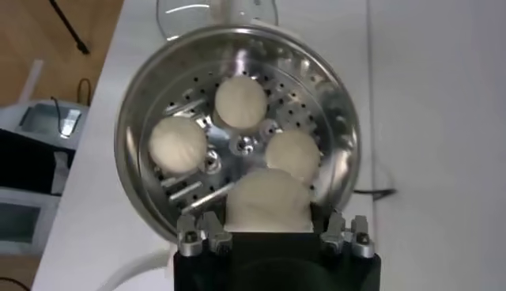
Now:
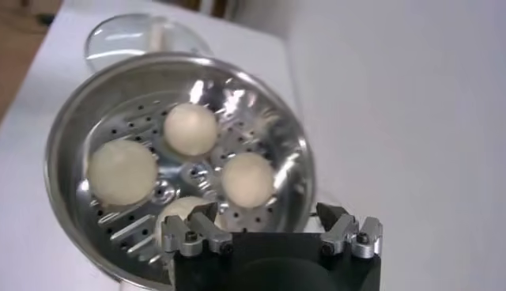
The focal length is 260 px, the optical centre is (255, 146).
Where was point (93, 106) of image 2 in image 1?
[152, 84]
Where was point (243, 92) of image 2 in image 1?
[295, 61]
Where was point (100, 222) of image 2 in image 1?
[161, 185]
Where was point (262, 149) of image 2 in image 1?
[312, 123]
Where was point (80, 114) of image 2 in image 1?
[141, 93]
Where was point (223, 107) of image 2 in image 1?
[276, 76]
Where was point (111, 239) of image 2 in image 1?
[170, 199]
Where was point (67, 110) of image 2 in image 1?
[129, 92]
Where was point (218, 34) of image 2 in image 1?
out of view
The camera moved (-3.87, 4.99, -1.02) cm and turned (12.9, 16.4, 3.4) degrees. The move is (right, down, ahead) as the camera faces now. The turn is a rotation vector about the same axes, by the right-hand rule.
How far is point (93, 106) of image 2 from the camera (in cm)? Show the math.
Same point in image 1: (152, 84)
Lens distortion: small
With the camera's turn undone = (152, 84) rotated by (-12.9, -16.4, -3.4) degrees = (54, 148)
Shift in y = 148 - 106 = 42 px
Pixels from centre = 148 - 146 = 2 px
Depth = (focal length * move down - pixels from centre * move ahead) / shift = (260 * 4.99 - 2 * (-1.02)) / 42 = (1297.4 - (-2.04)) / 42 = 1299.44 / 42 = 30.9 cm
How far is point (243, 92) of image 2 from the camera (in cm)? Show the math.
Same point in image 1: (295, 61)
Lens distortion: small
With the camera's turn undone = (295, 61) rotated by (-12.9, -16.4, -3.4) degrees = (216, 123)
Shift in y = 123 - 92 = 31 px
Pixels from centre = 123 - 146 = -23 px
Depth = (focal length * move down - pixels from centre * move ahead) / shift = (260 * 4.99 - (-23) * (-1.02)) / 31 = (1297.4 - 23.46) / 31 = 1273.94 / 31 = 41.1 cm
